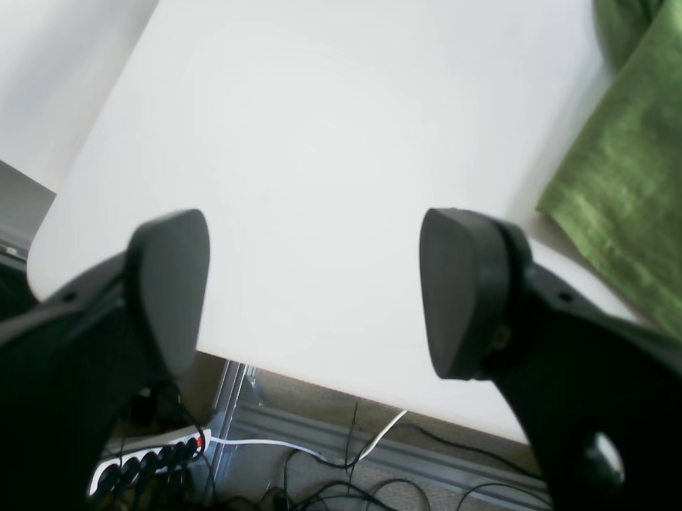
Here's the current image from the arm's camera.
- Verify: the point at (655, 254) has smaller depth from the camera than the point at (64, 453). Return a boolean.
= False
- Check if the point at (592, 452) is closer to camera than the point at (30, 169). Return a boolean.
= True
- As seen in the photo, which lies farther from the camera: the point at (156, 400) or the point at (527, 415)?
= point at (156, 400)
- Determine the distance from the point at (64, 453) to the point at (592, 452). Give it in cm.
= 8.9
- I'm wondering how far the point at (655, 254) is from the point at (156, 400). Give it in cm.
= 115.3
